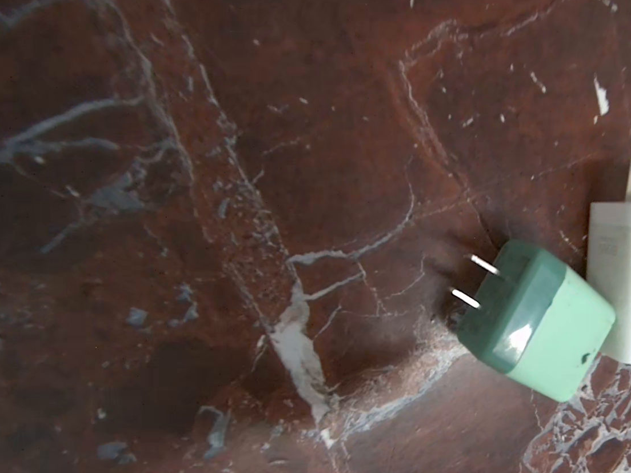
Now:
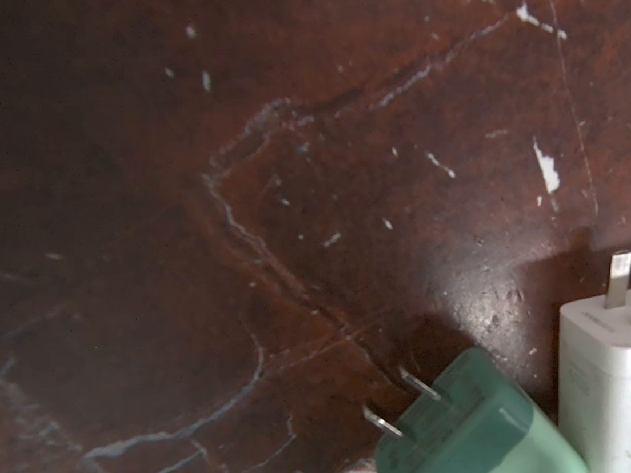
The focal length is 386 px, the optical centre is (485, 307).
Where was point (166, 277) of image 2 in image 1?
[365, 129]
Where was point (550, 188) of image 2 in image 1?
[602, 111]
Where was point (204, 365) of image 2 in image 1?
[376, 202]
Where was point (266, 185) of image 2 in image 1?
[434, 76]
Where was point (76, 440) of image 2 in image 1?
[286, 245]
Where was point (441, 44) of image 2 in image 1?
[545, 1]
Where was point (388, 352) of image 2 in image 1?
[492, 216]
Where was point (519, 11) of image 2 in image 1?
out of view
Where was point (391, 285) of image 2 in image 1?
[499, 164]
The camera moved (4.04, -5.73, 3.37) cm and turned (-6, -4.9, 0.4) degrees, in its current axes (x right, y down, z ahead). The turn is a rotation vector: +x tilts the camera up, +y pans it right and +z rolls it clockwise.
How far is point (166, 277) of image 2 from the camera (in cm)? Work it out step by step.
Same point in image 1: (365, 129)
Lens distortion: small, but non-square pixels can throw off triangulation
Depth by eye ≈ 8.1 cm
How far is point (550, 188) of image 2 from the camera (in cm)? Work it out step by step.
Same point in image 1: (602, 111)
Lens distortion: small, but non-square pixels can throw off triangulation
Depth by eye ≈ 10.5 cm
